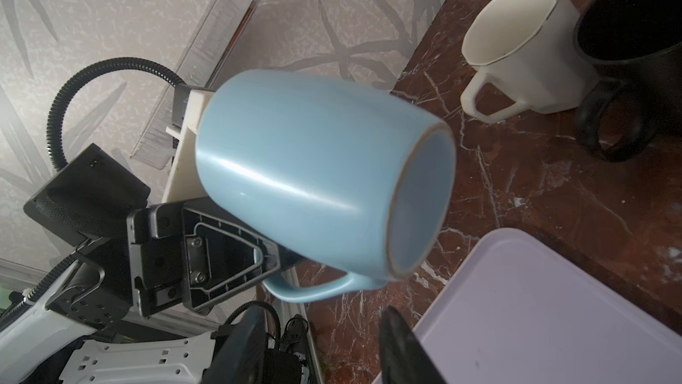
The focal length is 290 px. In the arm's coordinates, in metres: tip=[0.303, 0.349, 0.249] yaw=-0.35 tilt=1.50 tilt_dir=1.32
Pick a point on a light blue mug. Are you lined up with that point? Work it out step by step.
Light blue mug: at (324, 161)
Spot straight below the gripper: below the picture
Offset right in the picture ≈ 0.032 m
Offset up in the picture ≈ 0.033 m
Picture right, in the arm's axes = (cos(yaw), sin(yaw)) = (cos(-0.35), sin(-0.35)) = (0.939, -0.343)
Picture up, in the arm's axes = (-sin(yaw), cos(yaw)) = (0.343, 0.939)
Move = offset right * picture right + offset up * picture up = 0.032 * (0.939, -0.343) + 0.033 * (0.343, 0.939) = (0.041, 0.020) m
Goal = tip + move = (0.303, 0.349) + (0.041, 0.020) = (0.344, 0.369) m
Distance to move = sqrt(0.041^2 + 0.020^2) = 0.046 m
Lined up (within 0.02 m)? 0.046 >= 0.02, so no
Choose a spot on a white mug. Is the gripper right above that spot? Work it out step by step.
White mug: at (518, 50)
Spot straight below the gripper: below the picture
Offset right in the picture ≈ 0.123 m
Offset up in the picture ≈ 0.191 m
Picture right, in the arm's axes = (cos(yaw), sin(yaw)) = (cos(-0.35), sin(-0.35)) = (0.939, -0.343)
Picture up, in the arm's axes = (-sin(yaw), cos(yaw)) = (0.343, 0.939)
Move = offset right * picture right + offset up * picture up = 0.123 * (0.939, -0.343) + 0.191 * (0.343, 0.939) = (0.181, 0.137) m
Goal = tip + move = (0.303, 0.349) + (0.181, 0.137) = (0.484, 0.486) m
Distance to move = sqrt(0.181^2 + 0.137^2) = 0.227 m
Lined up (within 0.02 m)? 0.227 >= 0.02, so no
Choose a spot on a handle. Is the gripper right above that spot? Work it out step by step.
Handle: at (481, 78)
Spot straight below the gripper: below the picture
Offset right in the picture ≈ 0.093 m
Offset up in the picture ≈ 0.212 m
Picture right, in the arm's axes = (cos(yaw), sin(yaw)) = (cos(-0.35), sin(-0.35)) = (0.939, -0.343)
Picture up, in the arm's axes = (-sin(yaw), cos(yaw)) = (0.343, 0.939)
Move = offset right * picture right + offset up * picture up = 0.093 * (0.939, -0.343) + 0.212 * (0.343, 0.939) = (0.160, 0.167) m
Goal = tip + move = (0.303, 0.349) + (0.160, 0.167) = (0.463, 0.516) m
Distance to move = sqrt(0.160^2 + 0.167^2) = 0.231 m
Lined up (within 0.02 m)? 0.231 >= 0.02, so no
